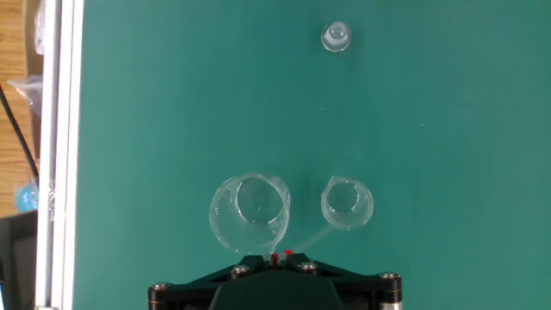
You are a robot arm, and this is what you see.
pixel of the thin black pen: not found
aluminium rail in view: yes
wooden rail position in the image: not in the image
